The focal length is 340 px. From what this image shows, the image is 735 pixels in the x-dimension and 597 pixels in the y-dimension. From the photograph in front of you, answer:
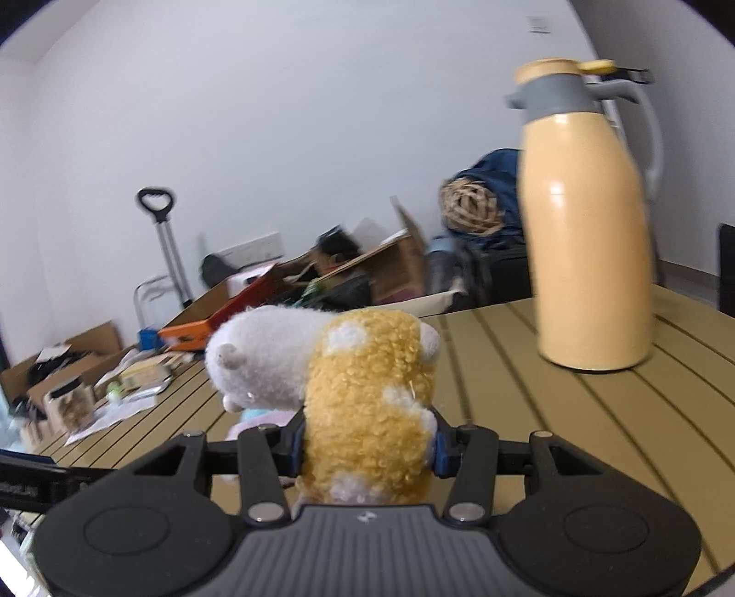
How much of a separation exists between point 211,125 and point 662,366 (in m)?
1.471

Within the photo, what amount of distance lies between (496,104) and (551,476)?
1258 millimetres

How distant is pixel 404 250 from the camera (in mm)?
754

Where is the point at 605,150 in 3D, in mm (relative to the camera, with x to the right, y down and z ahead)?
(212, -162, 220)

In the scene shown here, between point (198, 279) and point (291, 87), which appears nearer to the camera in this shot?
point (291, 87)

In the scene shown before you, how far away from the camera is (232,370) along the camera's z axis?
0.133 meters

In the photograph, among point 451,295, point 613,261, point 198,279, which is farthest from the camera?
point 198,279

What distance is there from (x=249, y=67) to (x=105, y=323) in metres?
1.341

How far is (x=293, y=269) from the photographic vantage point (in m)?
1.073

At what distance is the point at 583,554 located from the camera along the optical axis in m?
0.039

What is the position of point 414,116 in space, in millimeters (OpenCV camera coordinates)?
(153, -727, 986)

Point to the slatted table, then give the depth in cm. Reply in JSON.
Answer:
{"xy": [528, 413], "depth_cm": 26.2}

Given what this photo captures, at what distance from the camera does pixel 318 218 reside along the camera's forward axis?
3.708 ft

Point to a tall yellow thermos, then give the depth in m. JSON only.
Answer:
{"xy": [588, 230], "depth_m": 0.247}

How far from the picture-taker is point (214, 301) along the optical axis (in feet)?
3.256

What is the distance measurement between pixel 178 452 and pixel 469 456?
3.00 inches

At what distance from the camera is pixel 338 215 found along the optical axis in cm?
111.9

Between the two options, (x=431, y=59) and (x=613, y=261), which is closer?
(x=613, y=261)

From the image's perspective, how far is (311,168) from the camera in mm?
1080
